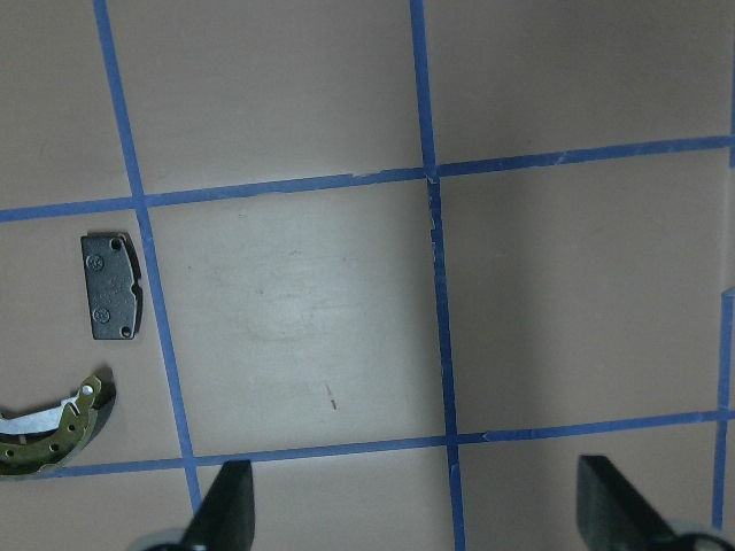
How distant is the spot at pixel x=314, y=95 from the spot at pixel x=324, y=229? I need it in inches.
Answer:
Approximately 4.1 in
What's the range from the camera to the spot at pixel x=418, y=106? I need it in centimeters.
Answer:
Approximately 41.8 cm
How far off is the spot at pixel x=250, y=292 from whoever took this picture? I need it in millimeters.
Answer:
Approximately 453 mm
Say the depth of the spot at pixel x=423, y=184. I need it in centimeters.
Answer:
Approximately 43.2 cm
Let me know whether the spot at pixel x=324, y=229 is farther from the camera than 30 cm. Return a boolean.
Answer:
True
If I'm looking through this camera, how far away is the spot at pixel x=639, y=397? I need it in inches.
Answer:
Approximately 18.5 in
